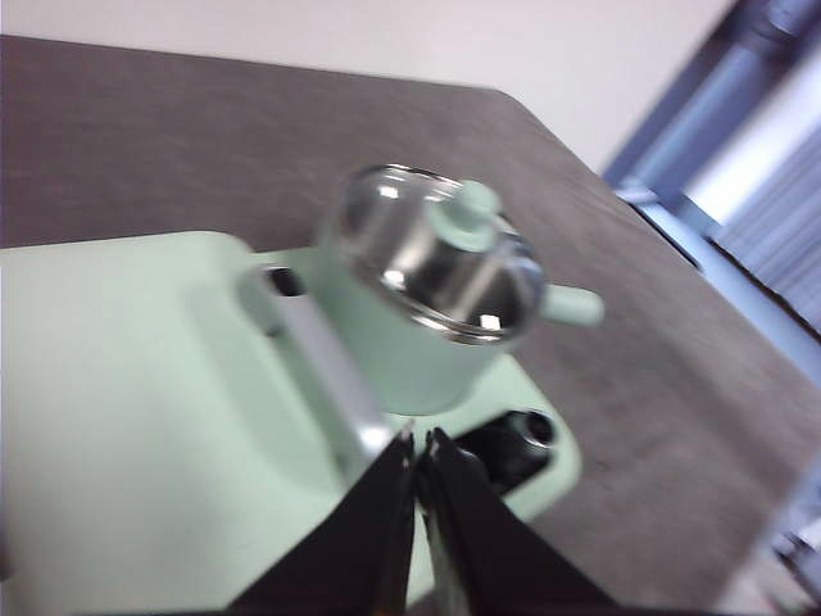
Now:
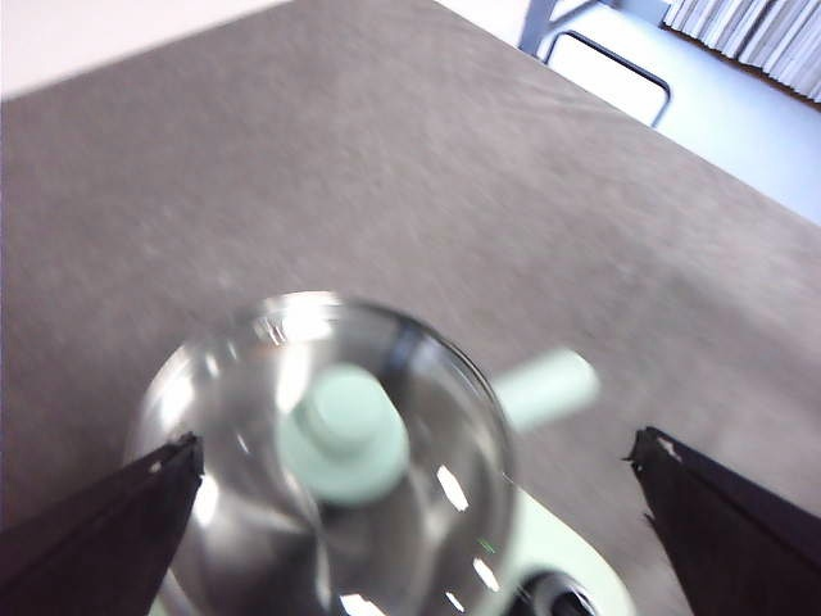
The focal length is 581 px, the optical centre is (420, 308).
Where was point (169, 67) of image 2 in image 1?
[350, 86]
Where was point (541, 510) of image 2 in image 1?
[535, 388]
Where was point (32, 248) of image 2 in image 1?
[239, 142]
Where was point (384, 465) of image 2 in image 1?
[474, 242]
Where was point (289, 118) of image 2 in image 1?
[419, 144]
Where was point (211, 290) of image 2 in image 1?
hidden
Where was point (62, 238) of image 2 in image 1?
[259, 145]
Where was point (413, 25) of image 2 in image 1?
[520, 128]
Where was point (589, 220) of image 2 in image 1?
[614, 285]
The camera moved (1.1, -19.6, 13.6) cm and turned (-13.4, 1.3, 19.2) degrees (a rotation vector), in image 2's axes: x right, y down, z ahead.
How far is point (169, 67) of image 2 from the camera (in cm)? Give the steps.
Same point in image 1: (350, 86)
Lens distortion: small
Without the rotation = (350, 86) rotated by (13.4, -1.3, -19.2) degrees = (225, -42)
Disparity in y = -42 − 67 = -109 px
Pixels from centre = -42 − 308 = -350 px
Depth = (focal length × move down − pixels from centre × move ahead) ÷ disparity = (581 × (-19.6) − (-350) × 13.6) ÷ (-109) = (-11387.6 − (-4760)) ÷ (-109) = -6627.6 ÷ (-109) = 60.8 cm
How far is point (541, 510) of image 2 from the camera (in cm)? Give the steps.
Same point in image 1: (535, 388)
Lens distortion: small
Without the rotation = (535, 388) rotated by (13.4, -1.3, -19.2) degrees = (519, 214)
Disparity in y = 214 − 510 = -296 px
Pixels from centre = 214 − 308 = -94 px
Depth = (focal length × move down − pixels from centre × move ahead) ÷ disparity = (581 × (-19.6) − (-94) × 13.6) ÷ (-296) = (-11387.6 − (-1278.4)) ÷ (-296) = -10109.2 ÷ (-296) = 34.2 cm
